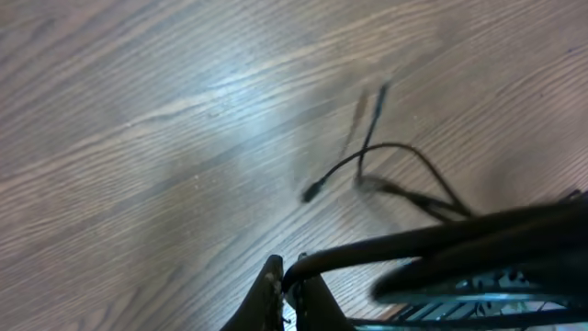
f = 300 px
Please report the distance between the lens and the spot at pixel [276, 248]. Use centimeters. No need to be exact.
36 cm.
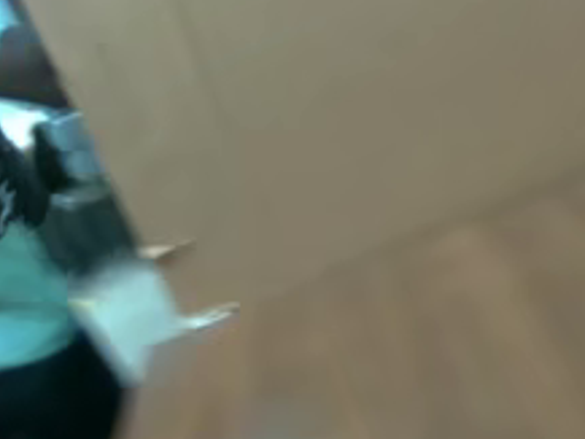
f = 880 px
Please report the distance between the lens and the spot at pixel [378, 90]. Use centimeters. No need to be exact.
101 cm.
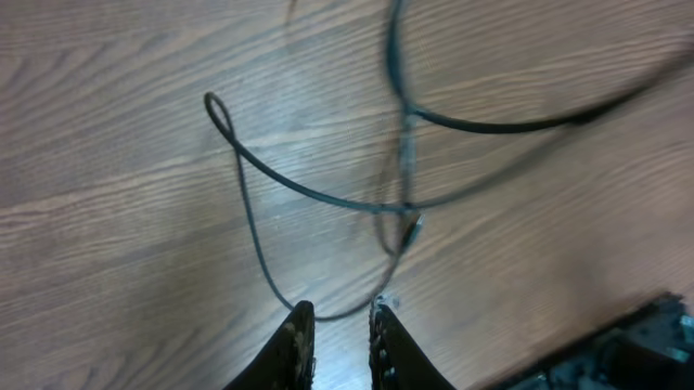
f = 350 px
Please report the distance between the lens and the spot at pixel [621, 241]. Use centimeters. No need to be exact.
49 cm.
